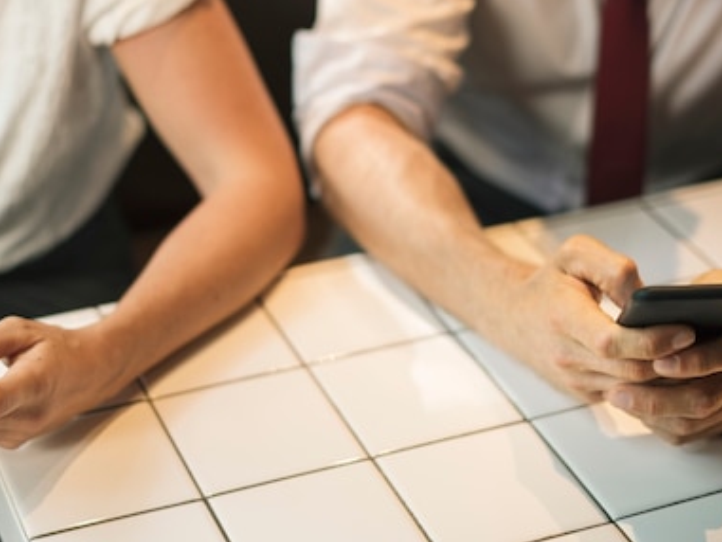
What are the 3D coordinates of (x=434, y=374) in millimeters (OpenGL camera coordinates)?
(71, -100, -1449)

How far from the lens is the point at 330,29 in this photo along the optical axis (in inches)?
72.0

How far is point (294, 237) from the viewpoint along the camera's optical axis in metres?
1.64

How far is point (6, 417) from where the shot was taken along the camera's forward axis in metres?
1.30

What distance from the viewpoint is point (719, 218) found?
1.68 m

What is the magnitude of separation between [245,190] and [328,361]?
10.3 inches

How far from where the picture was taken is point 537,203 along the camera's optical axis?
7.08 feet

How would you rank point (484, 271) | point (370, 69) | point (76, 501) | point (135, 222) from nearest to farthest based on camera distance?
point (76, 501) → point (484, 271) → point (370, 69) → point (135, 222)

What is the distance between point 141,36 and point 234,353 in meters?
0.41

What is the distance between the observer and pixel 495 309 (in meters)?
1.47

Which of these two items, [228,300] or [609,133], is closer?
[228,300]

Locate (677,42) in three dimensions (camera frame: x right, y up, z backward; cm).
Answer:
(41, 30, -195)

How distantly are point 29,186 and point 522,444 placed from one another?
708 millimetres

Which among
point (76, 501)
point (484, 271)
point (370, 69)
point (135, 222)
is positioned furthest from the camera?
point (135, 222)

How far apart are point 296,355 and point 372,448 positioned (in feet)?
0.53

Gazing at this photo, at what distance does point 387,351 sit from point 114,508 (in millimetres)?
338

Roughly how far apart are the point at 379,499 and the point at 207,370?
25 cm

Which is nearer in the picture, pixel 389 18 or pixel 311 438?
pixel 311 438

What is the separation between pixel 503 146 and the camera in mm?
2140

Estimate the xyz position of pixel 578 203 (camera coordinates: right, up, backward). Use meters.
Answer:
(0.31, 0.10, -2.13)

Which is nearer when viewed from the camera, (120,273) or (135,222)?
(120,273)

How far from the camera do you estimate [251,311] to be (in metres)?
1.55

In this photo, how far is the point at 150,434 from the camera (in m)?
1.36
